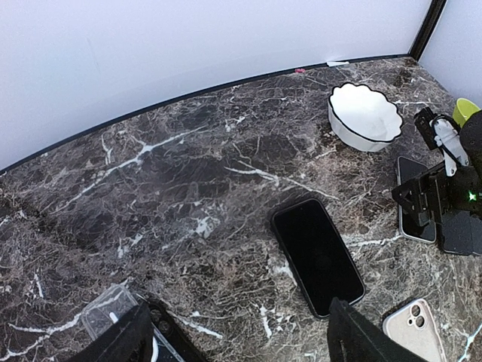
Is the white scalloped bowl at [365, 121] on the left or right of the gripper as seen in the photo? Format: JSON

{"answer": "right"}

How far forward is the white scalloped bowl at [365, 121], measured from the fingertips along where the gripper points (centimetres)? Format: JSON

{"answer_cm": 36.2}

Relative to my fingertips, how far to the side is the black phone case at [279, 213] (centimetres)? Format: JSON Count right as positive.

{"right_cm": 5.3}

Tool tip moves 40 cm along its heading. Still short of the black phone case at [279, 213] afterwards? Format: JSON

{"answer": false}

